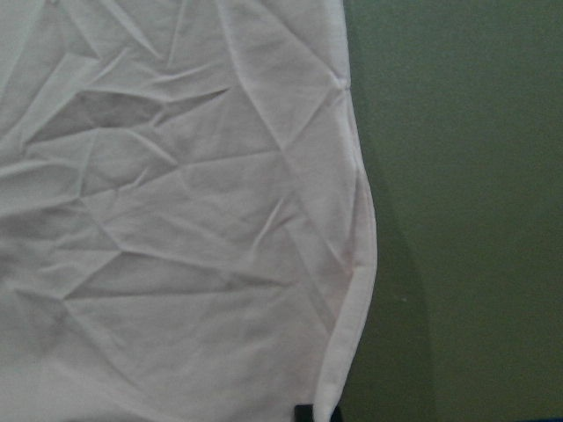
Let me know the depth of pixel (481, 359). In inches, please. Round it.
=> I'd estimate 6 in.
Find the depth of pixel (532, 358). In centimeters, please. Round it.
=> Roughly 15 cm from the viewpoint.
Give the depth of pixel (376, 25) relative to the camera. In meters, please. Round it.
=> Close to 0.16 m.
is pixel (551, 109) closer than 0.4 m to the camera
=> Yes
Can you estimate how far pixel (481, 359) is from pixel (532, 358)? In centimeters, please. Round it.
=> Roughly 2 cm.
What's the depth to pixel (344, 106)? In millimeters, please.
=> It's about 161 mm away.
